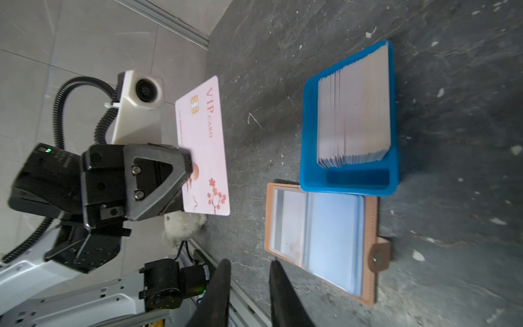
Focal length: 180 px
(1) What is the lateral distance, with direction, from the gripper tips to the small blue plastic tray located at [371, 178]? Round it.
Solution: To line the gripper up with the small blue plastic tray located at [371, 178], it needs to move 13 cm right.
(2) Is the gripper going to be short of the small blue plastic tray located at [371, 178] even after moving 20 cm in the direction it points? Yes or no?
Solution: no
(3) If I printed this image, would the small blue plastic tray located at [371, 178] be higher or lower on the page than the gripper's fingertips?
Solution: The small blue plastic tray located at [371, 178] is higher in the image.
